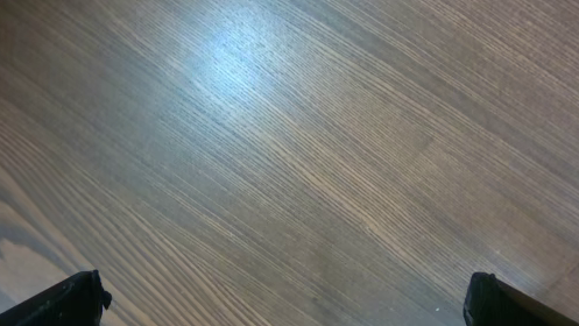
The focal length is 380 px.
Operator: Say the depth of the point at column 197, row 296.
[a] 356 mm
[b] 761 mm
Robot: [a]
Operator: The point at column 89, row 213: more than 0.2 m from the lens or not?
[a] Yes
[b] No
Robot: [a]
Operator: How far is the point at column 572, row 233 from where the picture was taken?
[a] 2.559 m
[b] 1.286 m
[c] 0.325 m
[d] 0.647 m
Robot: [c]
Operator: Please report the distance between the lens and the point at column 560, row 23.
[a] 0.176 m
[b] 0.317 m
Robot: [b]
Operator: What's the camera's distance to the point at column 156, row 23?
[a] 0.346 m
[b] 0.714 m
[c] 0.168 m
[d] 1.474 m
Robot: [a]
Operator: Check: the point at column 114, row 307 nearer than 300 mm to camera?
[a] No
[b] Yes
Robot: [a]
